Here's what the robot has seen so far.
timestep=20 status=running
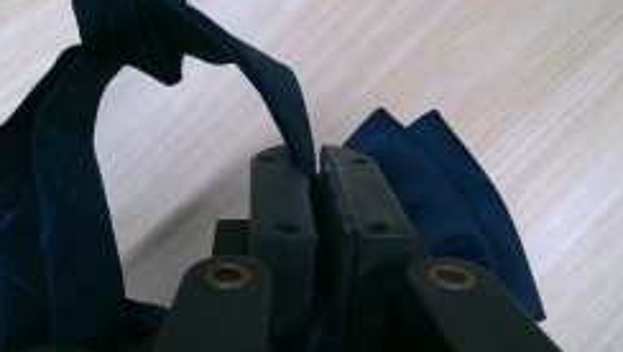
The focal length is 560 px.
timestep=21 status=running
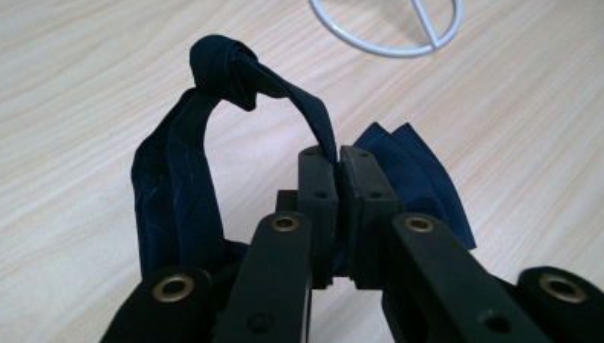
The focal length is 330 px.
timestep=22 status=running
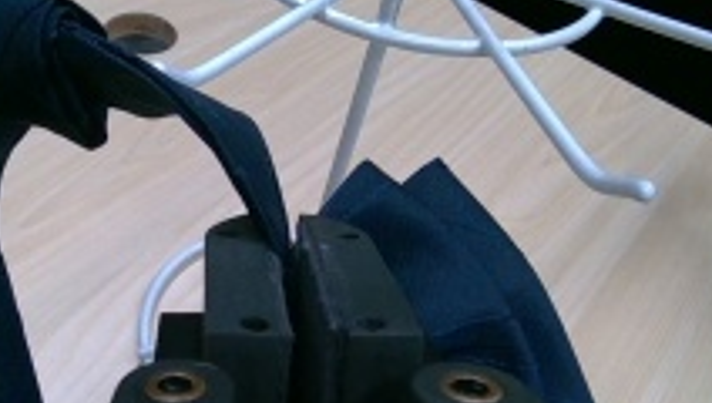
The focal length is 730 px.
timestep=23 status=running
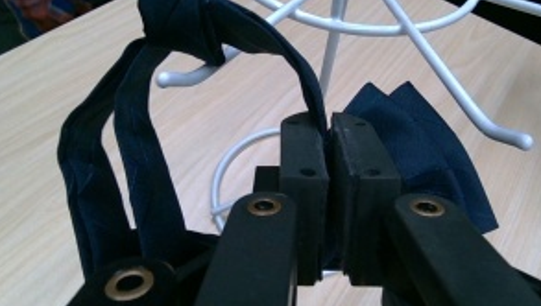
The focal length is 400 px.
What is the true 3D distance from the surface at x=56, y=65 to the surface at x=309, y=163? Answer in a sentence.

The real-world distance between the surface at x=56, y=65 and the surface at x=309, y=163 is approximately 14.8 inches.

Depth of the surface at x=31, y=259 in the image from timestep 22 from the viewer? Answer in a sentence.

The z-distance from the camera to the surface at x=31, y=259 in the image from timestep 22 is 13.3 inches.

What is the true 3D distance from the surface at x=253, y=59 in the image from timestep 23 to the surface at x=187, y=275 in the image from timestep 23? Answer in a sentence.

The segment joining the surface at x=253, y=59 in the image from timestep 23 and the surface at x=187, y=275 in the image from timestep 23 has a length of 14.3 inches.

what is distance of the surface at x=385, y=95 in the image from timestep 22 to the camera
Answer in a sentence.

In camera coordinates, the surface at x=385, y=95 in the image from timestep 22 has a depth of 19.9 inches.

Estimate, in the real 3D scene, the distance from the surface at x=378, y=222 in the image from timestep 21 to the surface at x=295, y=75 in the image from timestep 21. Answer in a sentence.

In the real scene, the surface at x=378, y=222 in the image from timestep 21 and the surface at x=295, y=75 in the image from timestep 21 are separated by 7.3 inches, point to point.

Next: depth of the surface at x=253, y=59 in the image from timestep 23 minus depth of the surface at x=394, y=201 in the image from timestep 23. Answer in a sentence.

Measured from the camera, the surface at x=253, y=59 in the image from timestep 23 sits behind the surface at x=394, y=201 in the image from timestep 23 by 13.3 inches.

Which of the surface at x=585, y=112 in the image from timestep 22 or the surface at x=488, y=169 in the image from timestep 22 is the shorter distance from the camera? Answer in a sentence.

Of the surface at x=585, y=112 in the image from timestep 22 and the surface at x=488, y=169 in the image from timestep 22, the shallower in depth is the surface at x=488, y=169 in the image from timestep 22.

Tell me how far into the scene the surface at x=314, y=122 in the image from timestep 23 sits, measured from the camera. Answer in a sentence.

The z-distance from the camera to the surface at x=314, y=122 in the image from timestep 23 is 4.6 inches.

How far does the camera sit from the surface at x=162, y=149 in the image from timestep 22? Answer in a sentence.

The distance from the camera to the surface at x=162, y=149 in the image from timestep 22 is 16.4 inches.

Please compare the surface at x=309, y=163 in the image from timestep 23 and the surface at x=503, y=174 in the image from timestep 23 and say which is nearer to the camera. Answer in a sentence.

Looking at the surface at x=309, y=163 in the image from timestep 23 and the surface at x=503, y=174 in the image from timestep 23, the camera sits closer to the surface at x=309, y=163 in the image from timestep 23.

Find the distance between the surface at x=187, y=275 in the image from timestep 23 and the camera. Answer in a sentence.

The camera depth at the surface at x=187, y=275 in the image from timestep 23 is 2.8 inches.

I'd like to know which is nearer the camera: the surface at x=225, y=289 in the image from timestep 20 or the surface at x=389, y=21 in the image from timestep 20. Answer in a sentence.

From the camera's viewpoint, the closer of the surface at x=225, y=289 in the image from timestep 20 and the surface at x=389, y=21 in the image from timestep 20 is the surface at x=225, y=289 in the image from timestep 20.

